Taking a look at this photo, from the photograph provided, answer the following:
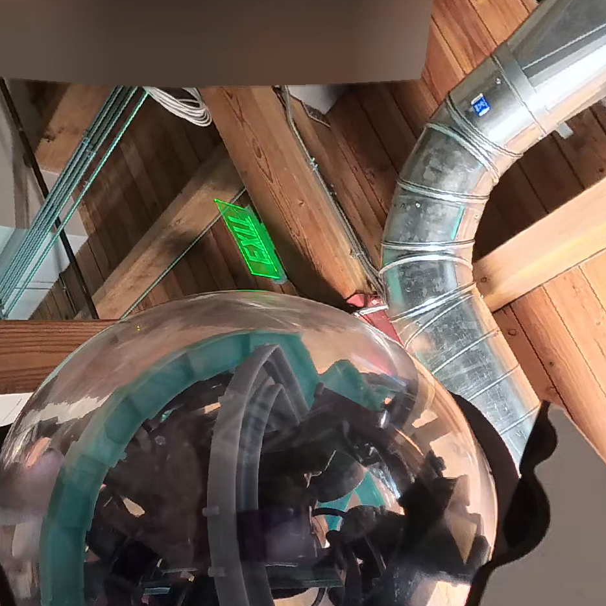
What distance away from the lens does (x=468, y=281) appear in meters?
1.633

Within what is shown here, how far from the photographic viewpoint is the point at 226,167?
282.3 centimetres

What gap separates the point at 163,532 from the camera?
0.103 m

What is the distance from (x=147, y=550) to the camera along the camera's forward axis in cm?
10.1

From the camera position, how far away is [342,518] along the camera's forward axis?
11.4cm

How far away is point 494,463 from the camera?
0.144m

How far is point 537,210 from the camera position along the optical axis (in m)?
2.238
